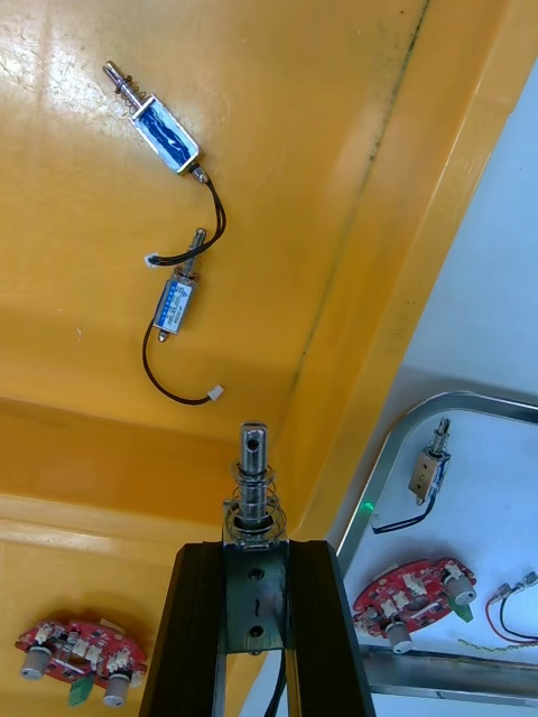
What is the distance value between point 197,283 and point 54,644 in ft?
0.928

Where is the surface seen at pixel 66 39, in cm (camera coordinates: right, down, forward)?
(-8.1, -13.0, 18.3)

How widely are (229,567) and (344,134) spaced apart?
0.191 m

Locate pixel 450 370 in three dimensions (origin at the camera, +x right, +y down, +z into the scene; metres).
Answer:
(0.114, 0.013, 0.260)

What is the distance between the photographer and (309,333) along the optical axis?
24.3 centimetres

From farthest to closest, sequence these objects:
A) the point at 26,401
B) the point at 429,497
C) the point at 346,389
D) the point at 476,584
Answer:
1. the point at 476,584
2. the point at 429,497
3. the point at 26,401
4. the point at 346,389

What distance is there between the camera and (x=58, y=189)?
8.08 inches

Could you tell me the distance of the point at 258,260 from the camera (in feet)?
0.740

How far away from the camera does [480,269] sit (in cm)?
23.8

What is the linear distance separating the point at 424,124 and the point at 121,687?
0.403 m

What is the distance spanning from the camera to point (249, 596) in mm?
94

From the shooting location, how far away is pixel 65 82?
7.44 inches

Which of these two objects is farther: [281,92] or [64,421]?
[64,421]

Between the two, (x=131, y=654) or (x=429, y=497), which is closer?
(x=429, y=497)

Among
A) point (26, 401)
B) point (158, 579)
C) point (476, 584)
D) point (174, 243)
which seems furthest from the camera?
point (476, 584)

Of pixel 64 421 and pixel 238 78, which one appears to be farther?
pixel 64 421

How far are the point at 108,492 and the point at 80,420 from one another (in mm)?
57

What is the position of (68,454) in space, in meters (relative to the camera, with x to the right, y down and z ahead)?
(-0.097, 0.055, 0.224)

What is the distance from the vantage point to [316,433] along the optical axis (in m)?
0.212

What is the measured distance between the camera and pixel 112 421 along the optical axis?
25.4 centimetres

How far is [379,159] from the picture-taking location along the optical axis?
207mm

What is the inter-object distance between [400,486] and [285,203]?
0.191 m

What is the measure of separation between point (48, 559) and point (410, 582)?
247 mm
